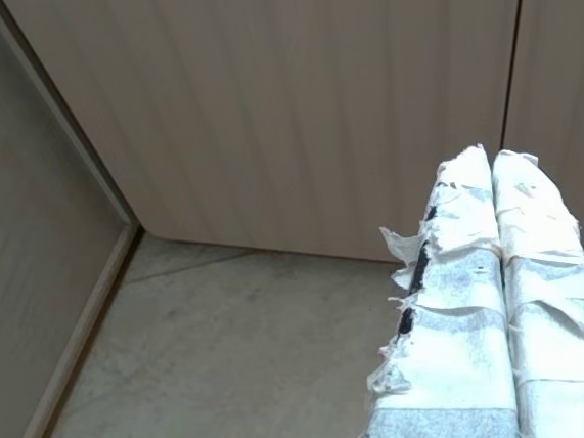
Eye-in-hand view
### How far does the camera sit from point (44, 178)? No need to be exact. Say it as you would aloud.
seventy-seven centimetres

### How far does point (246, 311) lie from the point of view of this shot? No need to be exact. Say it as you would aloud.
eighty-eight centimetres

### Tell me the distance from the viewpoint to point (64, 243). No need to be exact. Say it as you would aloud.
eighty-two centimetres

